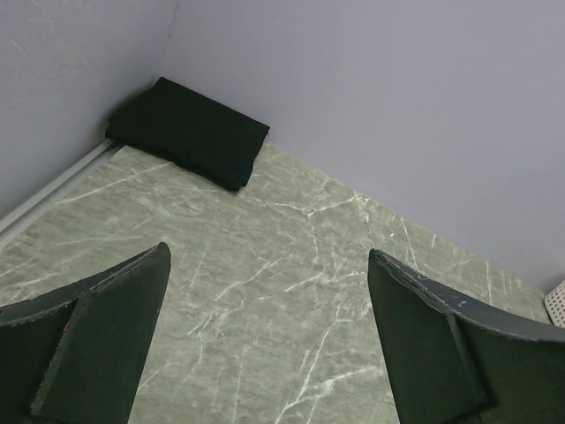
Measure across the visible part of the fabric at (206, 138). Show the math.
Physical span ≈ 23.1 cm
Endpoints: (127, 103), (254, 159)
Span in the image = √((254 - 127)² + (159 - 103)²) = 139 px
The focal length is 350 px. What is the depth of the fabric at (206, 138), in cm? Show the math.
Distance from the camera = focal length × physical span / span in the image = 350 × 23.1 / 139 = 58.2 cm
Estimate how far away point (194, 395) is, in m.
0.340
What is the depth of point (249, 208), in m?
0.564
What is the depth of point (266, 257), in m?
0.507
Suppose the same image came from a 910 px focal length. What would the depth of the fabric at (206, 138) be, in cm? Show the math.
Distance from the camera = focal length × physical span / span in the image = 910 × 23.1 / 139 = 151.2 cm
